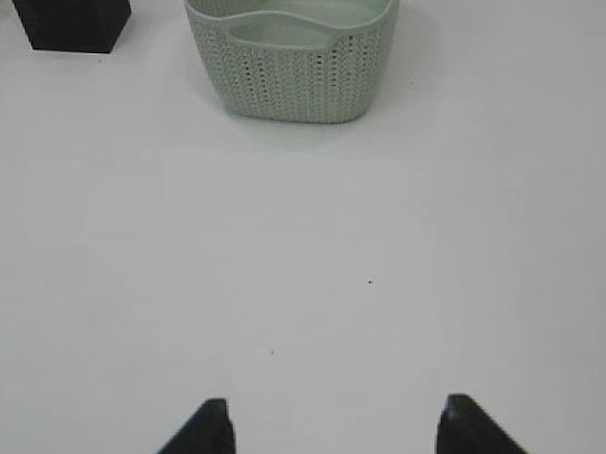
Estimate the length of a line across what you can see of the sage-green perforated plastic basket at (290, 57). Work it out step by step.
Actual span: about 13.6 cm
Edges: (202, 58), (386, 58)
Span in the image = 386 - 202 = 184 px
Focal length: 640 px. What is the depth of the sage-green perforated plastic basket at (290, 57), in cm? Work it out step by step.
Distance = focal length * actual span / span in the image = 640 * 13.6 / 184 = 47.3 cm
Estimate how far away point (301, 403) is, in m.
0.36
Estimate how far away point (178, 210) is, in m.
0.46
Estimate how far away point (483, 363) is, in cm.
38.0
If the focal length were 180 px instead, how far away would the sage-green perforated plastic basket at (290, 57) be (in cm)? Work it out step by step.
Distance = focal length * actual span / span in the image = 180 * 13.6 / 184 = 13.3 cm
